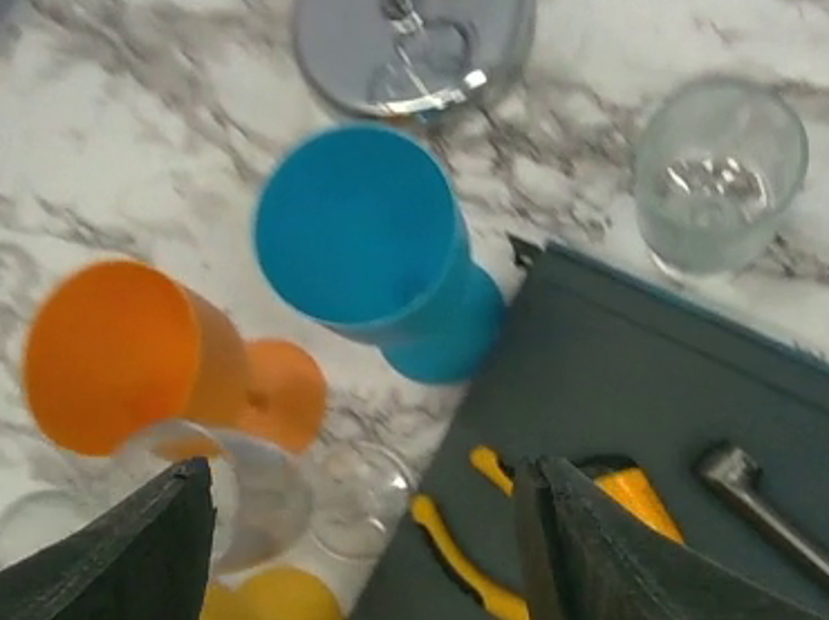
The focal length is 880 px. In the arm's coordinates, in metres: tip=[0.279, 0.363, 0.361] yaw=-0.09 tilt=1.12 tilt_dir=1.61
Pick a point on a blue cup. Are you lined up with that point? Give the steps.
Blue cup: at (364, 247)
Going straight down, the gripper lands at: (562, 547)
Offset right in the picture ≈ -0.073 m
Offset up in the picture ≈ 0.134 m
Picture right, in the arm's axes = (cos(yaw), sin(yaw)) = (cos(-0.09), sin(-0.09)) = (0.996, -0.090)
Picture up, in the arm's axes = (-sin(yaw), cos(yaw)) = (0.090, 0.996)
Move = offset right * picture right + offset up * picture up = -0.073 * (0.996, -0.090) + 0.134 * (0.090, 0.996) = (-0.061, 0.140) m
New position = tip + move = (0.279, 0.363) + (-0.061, 0.140) = (0.218, 0.503) m
Distance to move = sqrt((-0.061)^2 + 0.140^2) = 0.153 m
Lined up (within 0.02 m)? 0.153 >= 0.02, so no
